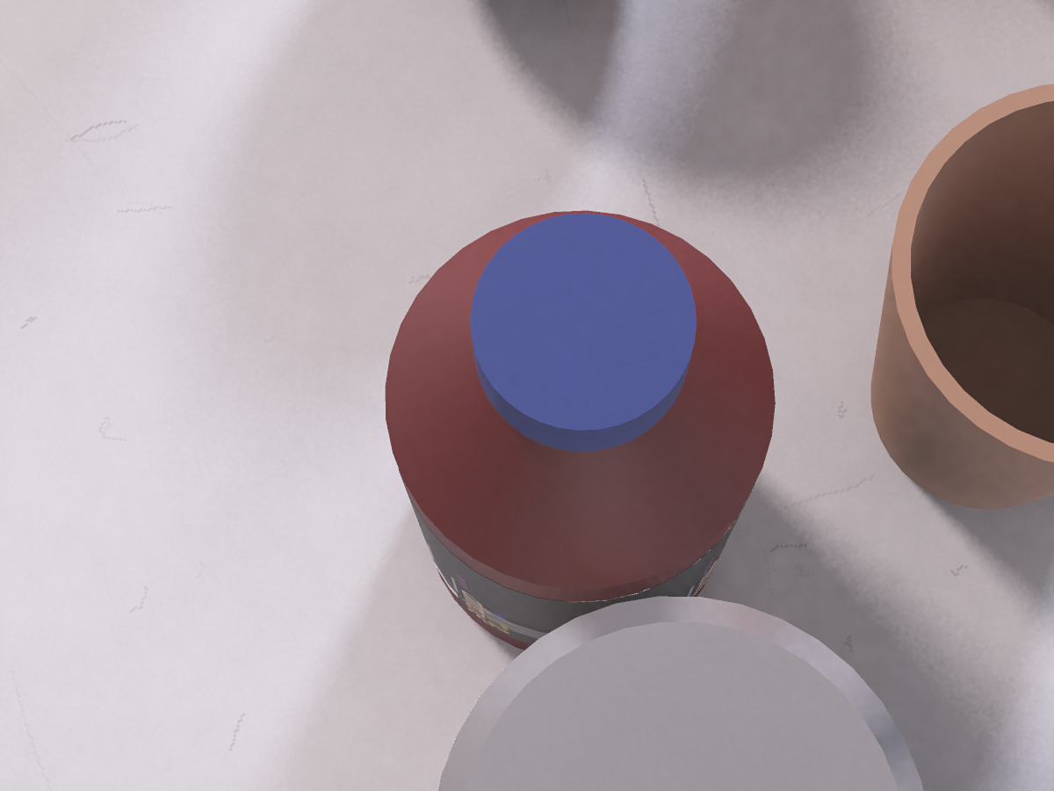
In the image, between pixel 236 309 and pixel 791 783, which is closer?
pixel 791 783

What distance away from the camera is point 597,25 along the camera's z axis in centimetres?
41.2

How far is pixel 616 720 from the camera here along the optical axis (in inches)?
10.06

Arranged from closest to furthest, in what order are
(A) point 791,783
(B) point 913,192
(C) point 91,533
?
(A) point 791,783
(B) point 913,192
(C) point 91,533

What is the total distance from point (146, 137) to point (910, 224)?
6.80 inches

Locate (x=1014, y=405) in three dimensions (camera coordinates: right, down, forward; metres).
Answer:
(0.097, 0.002, 0.386)

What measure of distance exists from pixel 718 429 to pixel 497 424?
0.033 meters

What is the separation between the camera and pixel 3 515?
1.273ft

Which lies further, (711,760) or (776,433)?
(776,433)

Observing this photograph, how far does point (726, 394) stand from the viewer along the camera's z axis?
283mm

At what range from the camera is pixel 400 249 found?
40.0 centimetres

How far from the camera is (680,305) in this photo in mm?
257

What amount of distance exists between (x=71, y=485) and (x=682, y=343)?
176 millimetres

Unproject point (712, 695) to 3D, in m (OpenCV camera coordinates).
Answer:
(0.025, 0.040, 0.256)

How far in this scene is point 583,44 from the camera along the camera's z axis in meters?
0.411

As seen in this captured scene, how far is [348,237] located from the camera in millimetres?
401

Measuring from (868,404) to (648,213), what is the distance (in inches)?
2.36

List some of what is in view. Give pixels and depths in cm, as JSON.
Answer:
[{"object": "bottle", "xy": [577, 418], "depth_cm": 25.4}]
